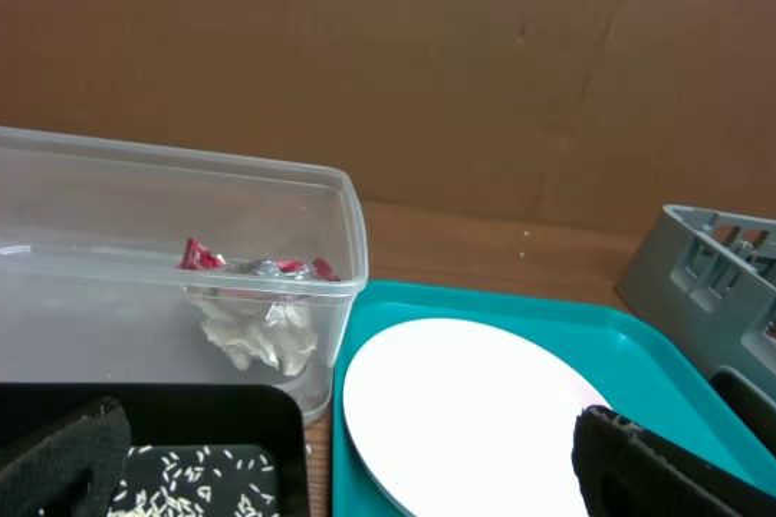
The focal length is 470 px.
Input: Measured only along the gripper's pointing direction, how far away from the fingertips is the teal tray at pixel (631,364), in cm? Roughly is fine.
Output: 25 centimeters.
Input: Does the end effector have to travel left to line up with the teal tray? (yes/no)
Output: No.
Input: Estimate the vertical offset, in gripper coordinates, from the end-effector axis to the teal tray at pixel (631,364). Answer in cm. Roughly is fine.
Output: Down: 19 centimeters.
